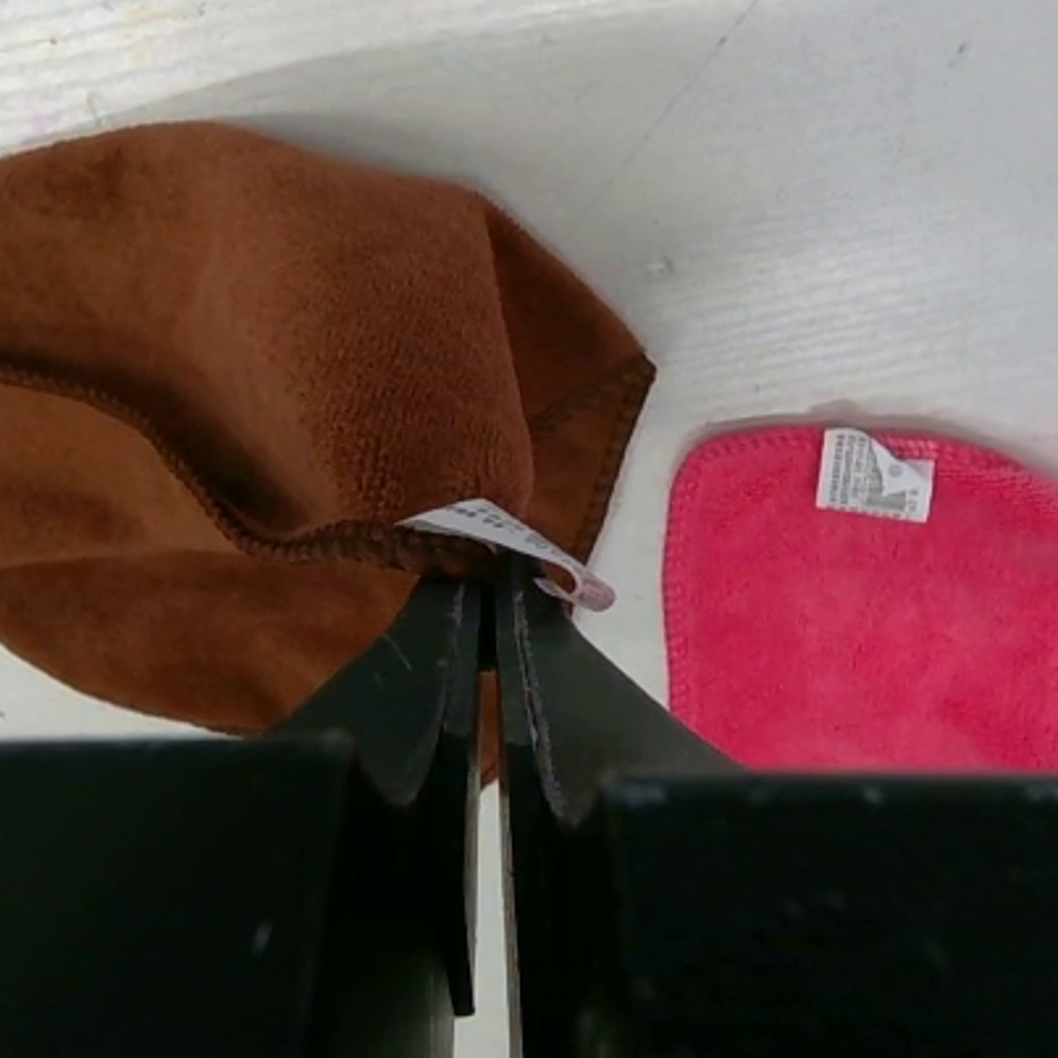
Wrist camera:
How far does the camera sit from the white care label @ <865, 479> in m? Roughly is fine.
~0.24 m
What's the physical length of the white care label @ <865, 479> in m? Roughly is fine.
~0.02 m
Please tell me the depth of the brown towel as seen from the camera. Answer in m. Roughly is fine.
~0.23 m
